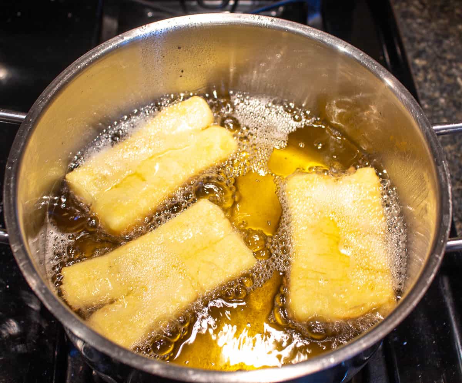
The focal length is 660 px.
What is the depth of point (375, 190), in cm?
38.2
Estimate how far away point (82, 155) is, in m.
0.404
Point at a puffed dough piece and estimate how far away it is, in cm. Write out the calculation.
Pixel: (158, 273)
Edge pixels: (74, 308), (238, 233)
Size in pixels = sqrt((238 - 74)^2 + (308 - 233)^2) = 180 px
True size: about 9.5 cm
Distance from the camera = focal length * true size / size in pixels = 660 * 9.5 / 180 = 34.8 cm
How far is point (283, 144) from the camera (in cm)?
41.4
